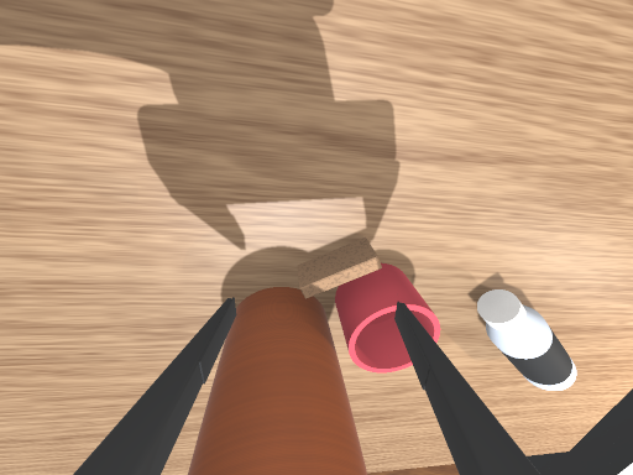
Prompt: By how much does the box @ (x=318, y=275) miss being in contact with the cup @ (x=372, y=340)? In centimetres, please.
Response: Approximately 1.4cm.

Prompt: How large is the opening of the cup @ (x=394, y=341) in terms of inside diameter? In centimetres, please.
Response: Approximately 5.5cm.

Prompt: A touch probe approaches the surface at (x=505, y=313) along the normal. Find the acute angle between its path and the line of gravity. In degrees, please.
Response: Approximately 89 deg.

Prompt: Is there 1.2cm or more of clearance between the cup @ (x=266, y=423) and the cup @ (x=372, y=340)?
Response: No.

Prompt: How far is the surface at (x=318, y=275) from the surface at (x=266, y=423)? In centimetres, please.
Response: Approximately 8.5cm.

